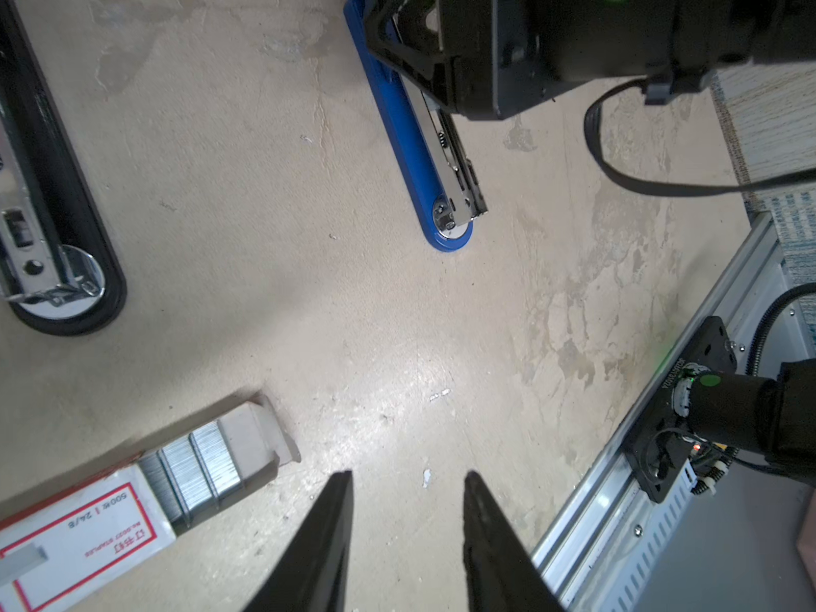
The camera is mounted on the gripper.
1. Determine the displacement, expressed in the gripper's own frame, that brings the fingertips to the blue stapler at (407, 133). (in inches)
0.2 to the right / 3.0 up / 6.8 forward
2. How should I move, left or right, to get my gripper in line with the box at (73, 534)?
left
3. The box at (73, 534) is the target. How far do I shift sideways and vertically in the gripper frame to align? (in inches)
5.2 to the left / 2.1 down
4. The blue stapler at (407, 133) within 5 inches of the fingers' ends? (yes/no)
no
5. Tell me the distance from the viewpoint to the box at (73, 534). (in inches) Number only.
5.4
